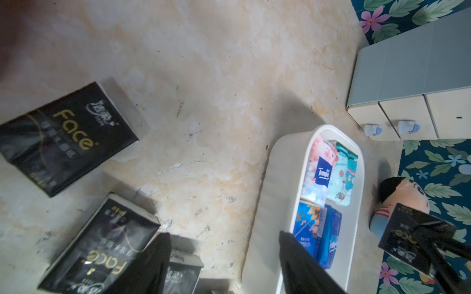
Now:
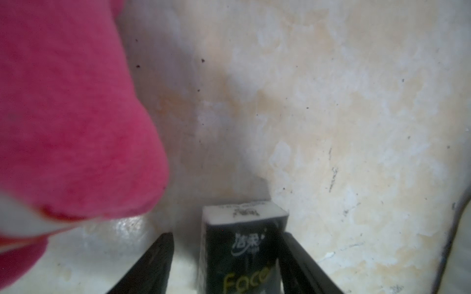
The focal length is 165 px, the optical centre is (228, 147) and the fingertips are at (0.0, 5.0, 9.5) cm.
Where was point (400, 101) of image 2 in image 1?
[228, 69]
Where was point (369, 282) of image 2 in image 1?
[210, 191]
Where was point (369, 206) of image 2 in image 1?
[208, 135]
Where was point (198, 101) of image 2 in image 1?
[53, 11]
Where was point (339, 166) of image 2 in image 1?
[184, 100]
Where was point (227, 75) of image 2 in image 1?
[85, 3]
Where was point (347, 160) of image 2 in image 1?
[191, 97]
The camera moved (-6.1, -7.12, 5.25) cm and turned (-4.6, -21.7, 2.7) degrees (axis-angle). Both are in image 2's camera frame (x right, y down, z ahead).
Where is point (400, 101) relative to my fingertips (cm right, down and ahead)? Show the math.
Same point in image 1: (228, 69)
Lens distortion: small
With the camera's turn undone = (228, 69) rotated by (4.6, 21.7, -2.7) degrees = (291, 44)
Shift in x = 291 − 400 = -109 px
Pixels from centre = 291 − 228 = 63 px
Depth = (focal length × move right − pixels from centre × move ahead) / shift = (165 × (-6.1) − 63 × 5.25) / (-109) = (-1006.5 − 330.75) / (-109) = -1337.25 / (-109) = 12.3 cm
Right of the camera ≈ 12.9 cm
Down from the camera ≈ -3.3 cm
From the fingertips = (right, down, depth) − fingertips = (12.9, -3.3, 12.3) − (0.0, 5.0, 9.5) = (12.9, -8.3, 2.8) cm
Between the fingers? no
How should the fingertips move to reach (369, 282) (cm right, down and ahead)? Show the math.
Same point in image 1: (210, 191)
Lens distortion: small
With the camera's turn undone = (210, 191) rotated by (4.6, 21.7, -2.7) degrees = (275, 177)
Shift in y = 177 − 282 = -105 px
Pixels from centre = 177 − 147 = 30 px
Depth = (focal length × move down − pixels from centre × move ahead) / shift = (165 × (-7.12) − 30 × 5.25) / (-105) = (-1174.8 − 157.5) / (-105) = -1332.3 / (-105) = 12.7 cm
Right of the camera ≈ 11.0 cm
Down from the camera ≈ 9.8 cm
From the fingertips = (right, down, depth) − fingertips = (11.0, 9.8, 12.7) − (0.0, 5.0, 9.5) = (11.0, 4.8, 3.2) cm
Between the fingers? no
